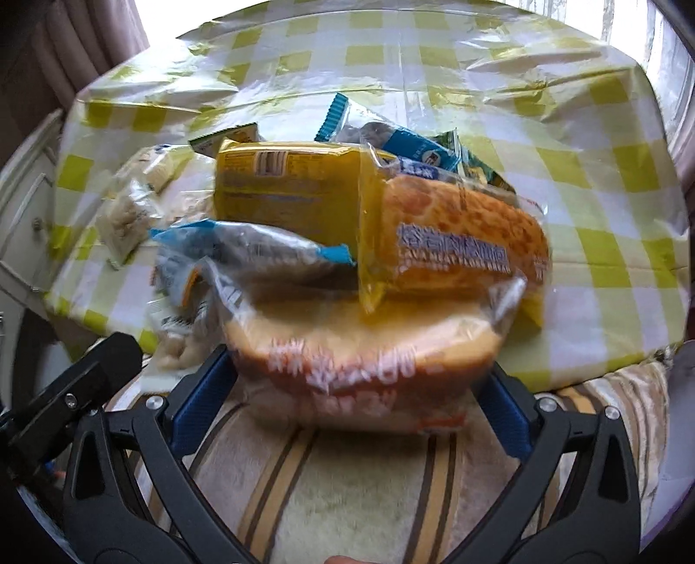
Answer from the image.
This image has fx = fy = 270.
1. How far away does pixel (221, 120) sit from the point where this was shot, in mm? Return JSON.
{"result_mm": 300}
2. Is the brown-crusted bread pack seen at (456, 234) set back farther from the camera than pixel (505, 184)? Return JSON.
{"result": false}
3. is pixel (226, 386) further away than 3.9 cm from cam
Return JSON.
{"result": true}
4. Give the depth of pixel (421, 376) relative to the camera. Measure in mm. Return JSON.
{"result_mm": 73}
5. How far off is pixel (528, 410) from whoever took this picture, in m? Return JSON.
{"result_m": 0.059}
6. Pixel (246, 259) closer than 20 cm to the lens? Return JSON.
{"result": true}
